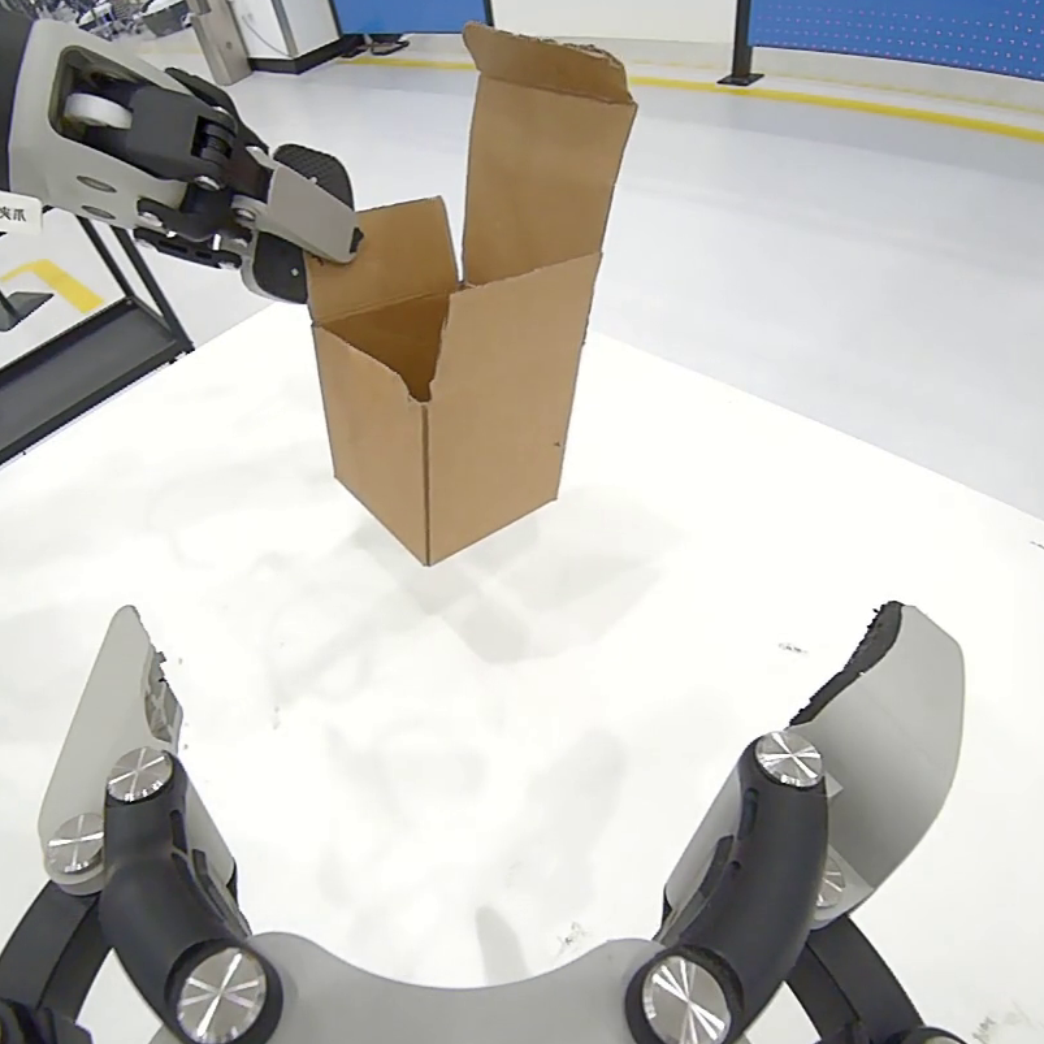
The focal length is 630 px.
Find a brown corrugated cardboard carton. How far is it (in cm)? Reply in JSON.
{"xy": [445, 378], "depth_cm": 23.5}
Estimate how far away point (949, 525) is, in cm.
32.0
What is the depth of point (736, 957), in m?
0.063
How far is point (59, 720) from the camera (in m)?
0.363
